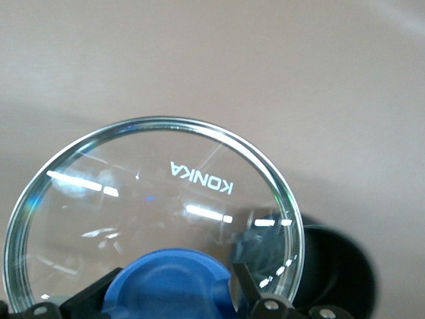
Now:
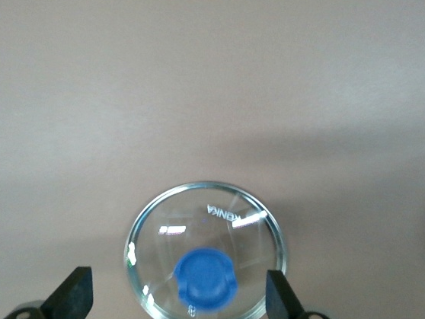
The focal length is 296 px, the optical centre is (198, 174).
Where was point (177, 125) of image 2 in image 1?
[23, 93]
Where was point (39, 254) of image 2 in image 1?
out of view
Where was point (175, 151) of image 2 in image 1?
[15, 112]
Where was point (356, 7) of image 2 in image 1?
[183, 62]
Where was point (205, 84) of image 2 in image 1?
[55, 71]
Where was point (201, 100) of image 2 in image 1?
[48, 82]
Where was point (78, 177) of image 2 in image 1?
out of view
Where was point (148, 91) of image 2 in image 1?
[10, 59]
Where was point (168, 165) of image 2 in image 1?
[6, 121]
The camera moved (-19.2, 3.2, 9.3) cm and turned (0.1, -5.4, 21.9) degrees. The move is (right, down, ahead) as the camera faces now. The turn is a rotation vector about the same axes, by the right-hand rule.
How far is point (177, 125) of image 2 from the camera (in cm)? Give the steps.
Same point in image 1: (23, 93)
Lens distortion: small
Corrected for the turn = (23, 93) rotated by (-0.1, 5.4, -21.9) degrees = (42, 160)
Disparity in x = 42 - 177 = -135 px
Pixels from centre = 42 - 198 = -156 px
Depth = (focal length × move right - pixels from centre × move ahead) / disparity = (296 × (-19.2) - (-156) × 9.3) / (-135) = (-5683.2 - (-1450.8)) / (-135) = -4232.4 / (-135) = 31.4 cm
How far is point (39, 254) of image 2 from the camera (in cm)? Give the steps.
Same point in image 1: out of view, so can't triangulate
Estimated depth ≈ 32.8 cm
